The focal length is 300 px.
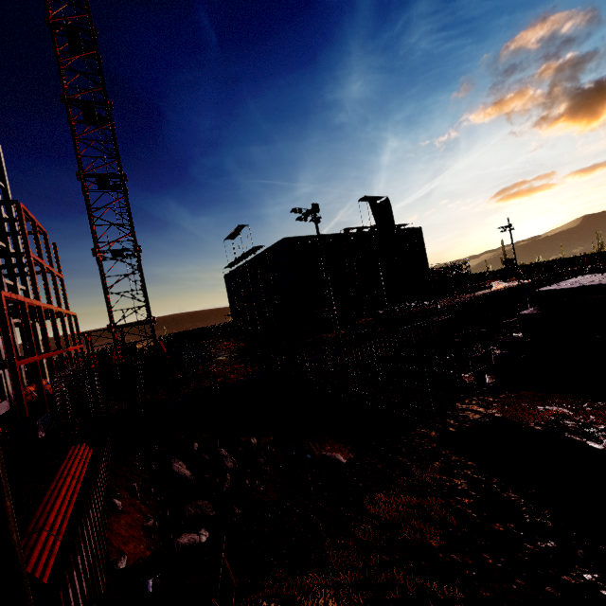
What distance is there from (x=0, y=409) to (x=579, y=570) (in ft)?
110

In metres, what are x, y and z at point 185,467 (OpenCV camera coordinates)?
(-5.44, 7.58, 13.98)

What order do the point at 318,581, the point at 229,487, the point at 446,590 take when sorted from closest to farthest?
the point at 446,590 < the point at 318,581 < the point at 229,487

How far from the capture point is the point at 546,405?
8516 millimetres

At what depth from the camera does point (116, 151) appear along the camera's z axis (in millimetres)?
20625

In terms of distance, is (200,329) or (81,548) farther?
(200,329)

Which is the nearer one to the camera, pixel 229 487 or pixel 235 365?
pixel 229 487

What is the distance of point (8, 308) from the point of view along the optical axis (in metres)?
22.7

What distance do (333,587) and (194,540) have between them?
27.9 feet

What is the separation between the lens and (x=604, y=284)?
907 centimetres

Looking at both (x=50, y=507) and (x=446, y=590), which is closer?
(x=446, y=590)

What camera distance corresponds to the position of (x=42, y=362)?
35.4 meters

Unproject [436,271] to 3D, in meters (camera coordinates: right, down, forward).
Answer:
(25.36, -6.05, 57.75)

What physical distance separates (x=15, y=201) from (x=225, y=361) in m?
20.6

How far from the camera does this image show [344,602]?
4188 mm

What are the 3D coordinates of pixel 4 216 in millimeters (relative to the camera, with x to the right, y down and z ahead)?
(-31704, -9195, 32156)

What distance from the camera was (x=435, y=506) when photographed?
568 centimetres

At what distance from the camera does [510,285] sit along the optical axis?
4897cm

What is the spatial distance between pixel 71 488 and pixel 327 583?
7.37 m

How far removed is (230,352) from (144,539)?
74.6 ft

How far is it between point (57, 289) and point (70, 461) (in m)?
28.2

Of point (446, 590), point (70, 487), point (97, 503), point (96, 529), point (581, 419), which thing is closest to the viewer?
point (446, 590)

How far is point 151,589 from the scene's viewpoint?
3592mm
